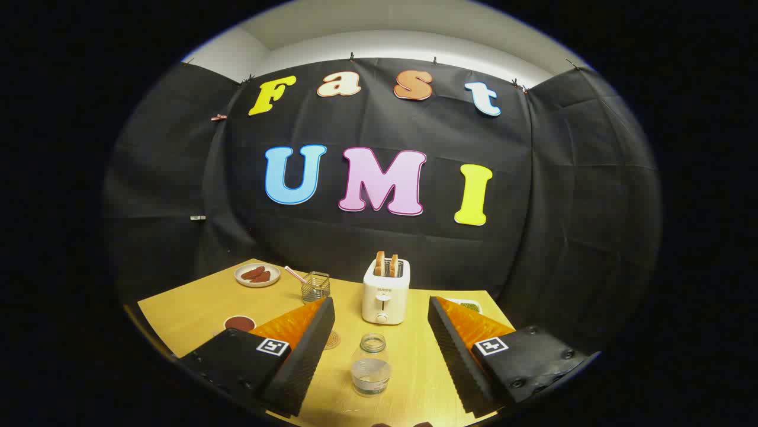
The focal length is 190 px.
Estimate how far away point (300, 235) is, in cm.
84.9
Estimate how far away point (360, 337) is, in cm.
40.4
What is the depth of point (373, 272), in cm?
52.3
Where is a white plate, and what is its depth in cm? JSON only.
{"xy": [253, 265], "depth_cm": 72.6}
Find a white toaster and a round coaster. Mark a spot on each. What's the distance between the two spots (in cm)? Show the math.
White toaster: pixel (385, 289), depth ≈ 45.4 cm
Round coaster: pixel (333, 341), depth ≈ 36.7 cm
Gap across the image ≈ 18.6 cm
Depth gap = 45.4 - 36.7 = 8.7 cm
Total distance = sqrt(gap across the image^2 + depth gap^2) = sqrt(18.6^2 + 8.7^2) = 20.5 cm
